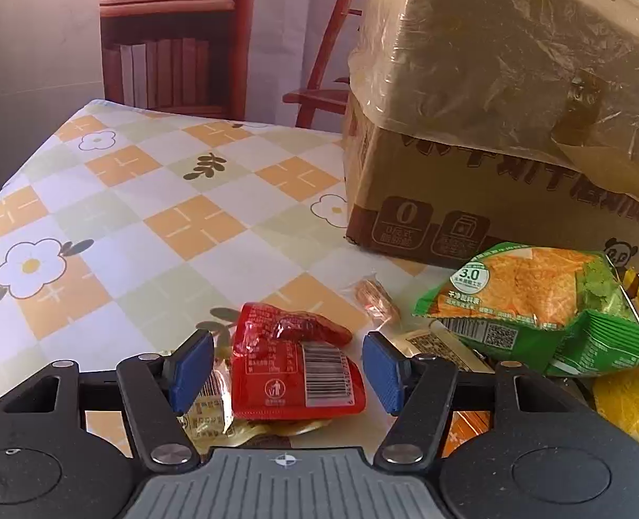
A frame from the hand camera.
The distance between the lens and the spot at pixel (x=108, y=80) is 17.8 in.
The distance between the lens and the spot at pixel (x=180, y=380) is 3.8 in.
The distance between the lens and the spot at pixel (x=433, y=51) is 7.1 in.
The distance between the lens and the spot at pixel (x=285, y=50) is 19.9 in.
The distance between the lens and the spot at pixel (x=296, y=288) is 9.7 in.
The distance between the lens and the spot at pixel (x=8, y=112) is 26.4 in.
